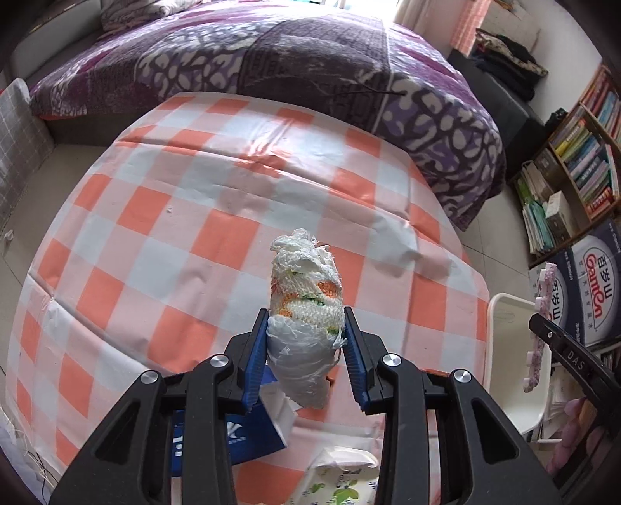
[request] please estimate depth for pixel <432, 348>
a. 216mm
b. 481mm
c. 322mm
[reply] a
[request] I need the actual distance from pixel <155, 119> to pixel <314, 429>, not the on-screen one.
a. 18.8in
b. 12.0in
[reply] a
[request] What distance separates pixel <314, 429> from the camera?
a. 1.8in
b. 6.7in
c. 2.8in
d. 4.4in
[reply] b
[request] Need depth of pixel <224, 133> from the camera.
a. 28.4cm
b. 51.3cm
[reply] a
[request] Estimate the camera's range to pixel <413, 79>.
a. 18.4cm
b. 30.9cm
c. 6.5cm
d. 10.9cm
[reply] b
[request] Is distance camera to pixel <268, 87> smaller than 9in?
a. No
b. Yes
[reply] a
